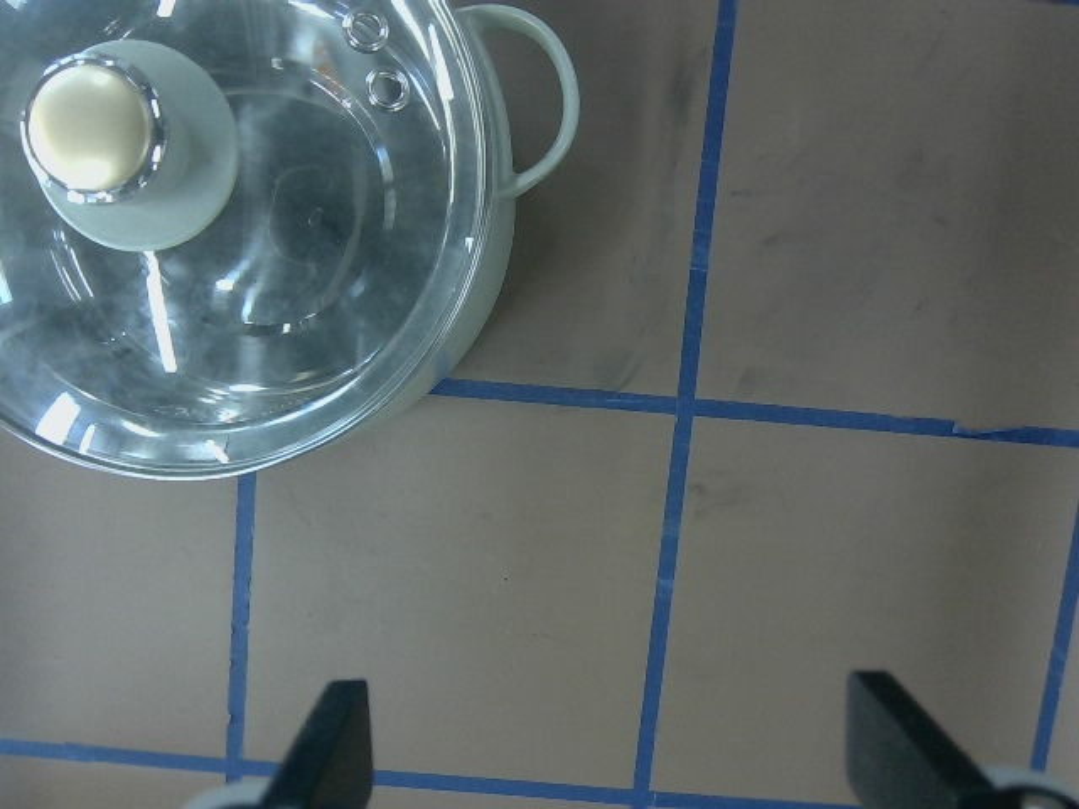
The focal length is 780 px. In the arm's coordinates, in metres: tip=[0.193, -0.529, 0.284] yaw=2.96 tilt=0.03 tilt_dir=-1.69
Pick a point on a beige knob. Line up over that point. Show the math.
Beige knob: pixel (88, 118)
Going straight down, the gripper lands at: (567, 474)
Gap right in the image ≈ -0.145 m
Gap up in the image ≈ 0.141 m
Image right, in the arm's axes = (cos(yaw), sin(yaw)) = (cos(2.96), sin(2.96)) = (-0.984, 0.181)
Image up, in the arm's axes = (-sin(yaw), cos(yaw)) = (-0.181, -0.984)
Move = gap right · image right + gap up · image up = -0.145 · (-0.984, 0.181) + 0.141 · (-0.181, -0.984) = (0.117, -0.165) m
Goal = tip + move = (0.193, -0.529) + (0.117, -0.165) = (0.310, -0.694) m
Length of the move = √(0.117² + (-0.165)²) = 0.202 m
Lined up before the move (within 0.02 m)? 0.202 ≥ 0.02, so no
